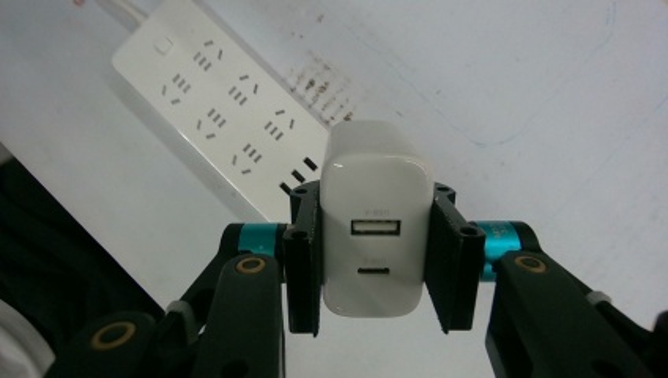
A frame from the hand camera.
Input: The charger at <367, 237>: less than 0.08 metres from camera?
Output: No
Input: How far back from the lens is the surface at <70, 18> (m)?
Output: 0.315 metres
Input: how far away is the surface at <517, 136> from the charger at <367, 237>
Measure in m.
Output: 0.255 metres
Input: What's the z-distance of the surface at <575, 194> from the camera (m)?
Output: 0.294 metres
